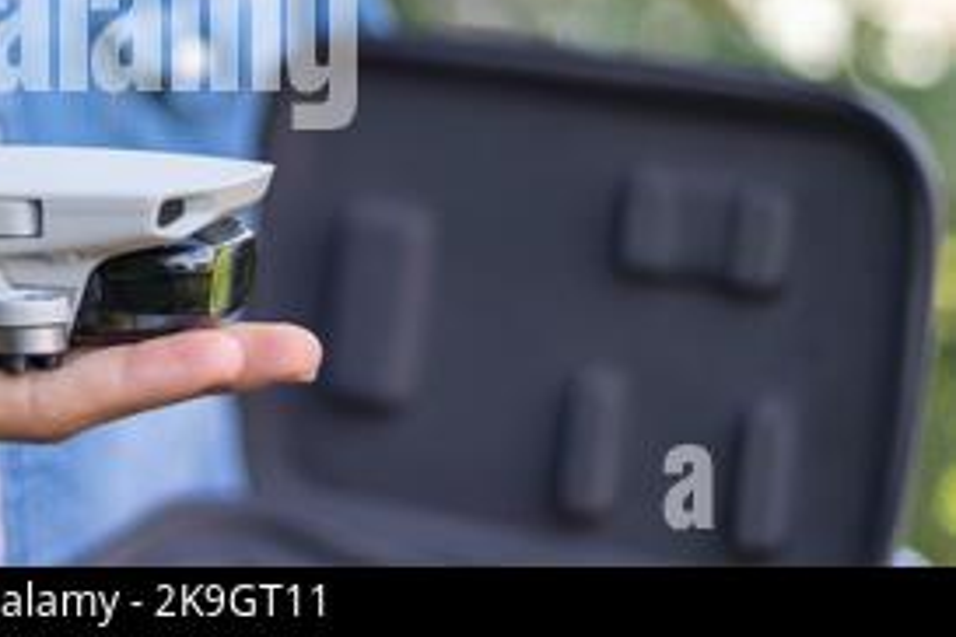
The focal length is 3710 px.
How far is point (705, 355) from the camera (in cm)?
118.6
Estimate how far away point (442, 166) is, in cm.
123.0
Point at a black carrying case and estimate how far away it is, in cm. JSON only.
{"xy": [586, 320], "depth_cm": 121.4}
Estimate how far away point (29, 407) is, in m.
0.904
